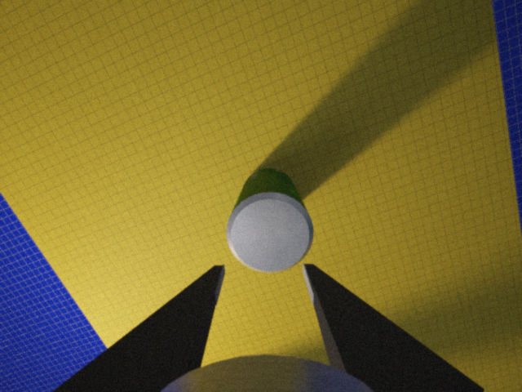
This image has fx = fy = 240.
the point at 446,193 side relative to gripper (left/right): Right.
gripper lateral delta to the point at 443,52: Right 188 millimetres.
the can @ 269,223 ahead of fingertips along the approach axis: 53 millimetres.
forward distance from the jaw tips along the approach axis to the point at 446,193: 171 millimetres.
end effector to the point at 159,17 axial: 174 millimetres.
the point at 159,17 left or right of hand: Left.
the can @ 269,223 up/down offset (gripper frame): Up 5 millimetres.
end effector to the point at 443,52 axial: 168 millimetres.
